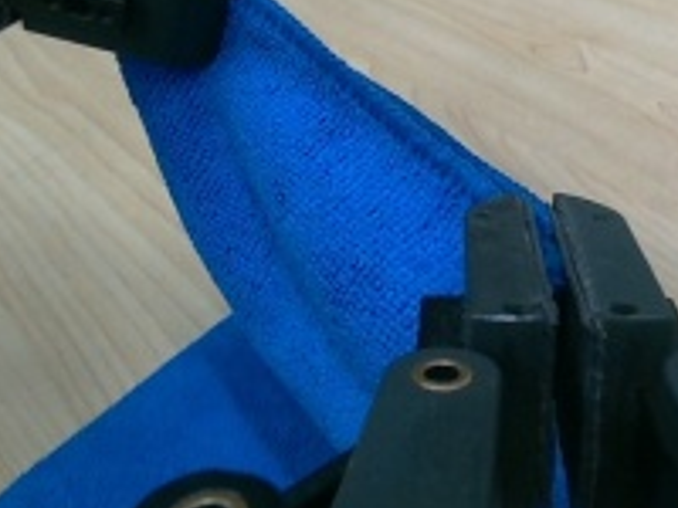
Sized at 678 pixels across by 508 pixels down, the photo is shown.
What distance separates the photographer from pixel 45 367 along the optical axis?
0.28 metres

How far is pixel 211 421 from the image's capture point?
0.23 metres

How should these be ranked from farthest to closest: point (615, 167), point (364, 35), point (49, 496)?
1. point (364, 35)
2. point (615, 167)
3. point (49, 496)

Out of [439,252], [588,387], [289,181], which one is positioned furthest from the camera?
[289,181]

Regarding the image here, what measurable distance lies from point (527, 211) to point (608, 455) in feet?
0.12

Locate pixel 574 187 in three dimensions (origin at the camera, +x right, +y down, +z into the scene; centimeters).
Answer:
(8.4, -2.4, 25.4)

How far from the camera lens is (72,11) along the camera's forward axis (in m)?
0.16

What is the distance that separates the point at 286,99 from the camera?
15.8 cm

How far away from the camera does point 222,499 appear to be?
2.40 inches

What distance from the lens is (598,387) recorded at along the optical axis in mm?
73

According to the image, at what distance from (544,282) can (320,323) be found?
3.13 inches

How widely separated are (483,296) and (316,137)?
0.08 metres

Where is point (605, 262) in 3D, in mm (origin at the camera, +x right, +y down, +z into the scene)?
(31, 1, 82)

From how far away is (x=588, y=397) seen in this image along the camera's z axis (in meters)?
0.07

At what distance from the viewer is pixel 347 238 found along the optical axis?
0.14 metres

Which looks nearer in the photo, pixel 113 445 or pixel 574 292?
pixel 574 292

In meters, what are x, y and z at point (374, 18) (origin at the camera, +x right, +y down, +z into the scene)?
(0.018, -0.118, 0.365)

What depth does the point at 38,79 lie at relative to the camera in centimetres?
41.8

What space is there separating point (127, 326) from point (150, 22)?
0.14 meters

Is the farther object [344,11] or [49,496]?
[344,11]

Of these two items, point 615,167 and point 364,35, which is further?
point 364,35

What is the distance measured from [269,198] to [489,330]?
90 mm

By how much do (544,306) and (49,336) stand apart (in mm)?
245
